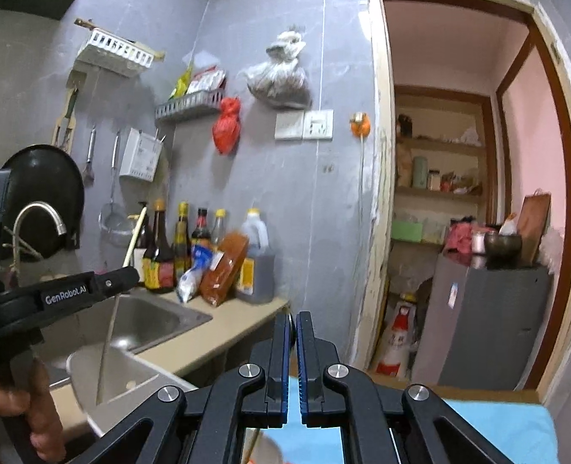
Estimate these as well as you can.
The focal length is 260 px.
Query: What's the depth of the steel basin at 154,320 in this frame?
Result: About 0.595 meters.
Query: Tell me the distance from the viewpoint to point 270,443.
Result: About 0.104 meters.
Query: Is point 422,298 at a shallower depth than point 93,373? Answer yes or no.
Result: No.
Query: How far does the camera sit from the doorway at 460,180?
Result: About 1.624 meters.
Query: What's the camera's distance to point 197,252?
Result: About 0.725 meters.
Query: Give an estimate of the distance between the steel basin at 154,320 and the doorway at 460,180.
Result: About 2.058 meters.
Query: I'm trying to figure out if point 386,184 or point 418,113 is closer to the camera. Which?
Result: Point 386,184.
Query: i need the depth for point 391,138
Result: About 0.638 meters.
